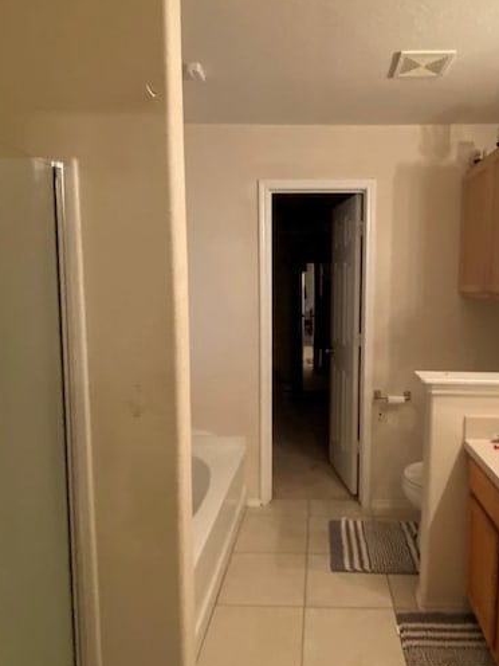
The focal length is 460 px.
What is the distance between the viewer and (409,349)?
2728mm

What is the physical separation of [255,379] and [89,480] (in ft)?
5.11

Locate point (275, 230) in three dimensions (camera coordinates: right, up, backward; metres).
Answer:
(0.35, 1.24, -5.49)

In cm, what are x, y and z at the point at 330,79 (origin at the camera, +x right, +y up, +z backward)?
(39, 118, -208)

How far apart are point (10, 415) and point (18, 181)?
62 cm

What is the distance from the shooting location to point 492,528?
157 centimetres

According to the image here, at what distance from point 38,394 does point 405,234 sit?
2.14 m

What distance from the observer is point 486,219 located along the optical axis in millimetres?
2200

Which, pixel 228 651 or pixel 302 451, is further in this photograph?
pixel 302 451

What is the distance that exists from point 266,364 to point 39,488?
1.66 meters

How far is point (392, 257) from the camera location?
2684mm

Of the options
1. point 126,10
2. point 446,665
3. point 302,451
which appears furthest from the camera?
point 302,451

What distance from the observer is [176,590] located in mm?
1427

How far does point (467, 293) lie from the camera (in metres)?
2.50

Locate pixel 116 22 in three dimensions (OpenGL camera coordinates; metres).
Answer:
(-0.35, 0.84, -1.29)

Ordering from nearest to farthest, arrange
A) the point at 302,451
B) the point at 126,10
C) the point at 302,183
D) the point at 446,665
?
the point at 126,10 → the point at 446,665 → the point at 302,183 → the point at 302,451

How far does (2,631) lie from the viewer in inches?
51.3

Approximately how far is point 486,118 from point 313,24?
4.37 ft

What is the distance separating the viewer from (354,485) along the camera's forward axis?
298 centimetres

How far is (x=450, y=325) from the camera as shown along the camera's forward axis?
2672 millimetres

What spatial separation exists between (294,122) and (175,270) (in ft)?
5.80

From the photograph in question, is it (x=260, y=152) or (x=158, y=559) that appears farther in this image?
(x=260, y=152)
